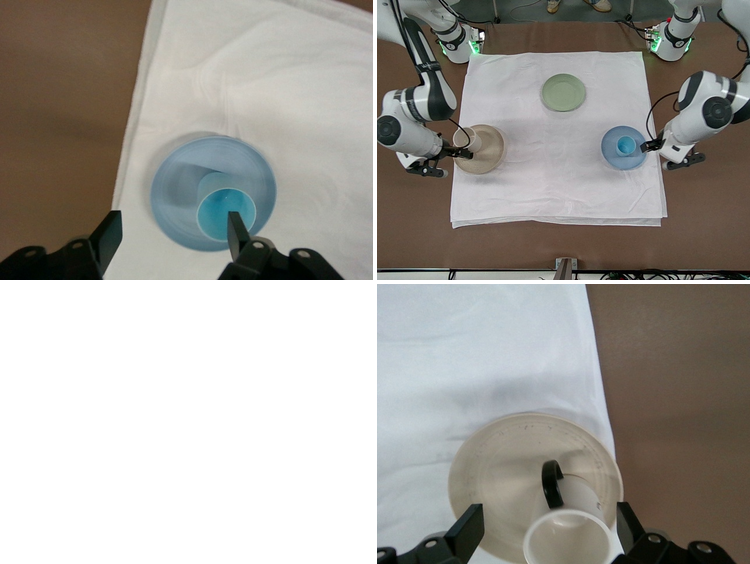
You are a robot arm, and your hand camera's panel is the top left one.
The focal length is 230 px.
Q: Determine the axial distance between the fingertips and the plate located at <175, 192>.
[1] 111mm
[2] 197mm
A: 2
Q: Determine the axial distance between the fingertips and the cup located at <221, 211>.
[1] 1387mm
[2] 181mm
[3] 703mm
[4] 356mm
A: 2
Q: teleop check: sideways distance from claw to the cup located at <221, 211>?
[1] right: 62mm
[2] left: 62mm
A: 1
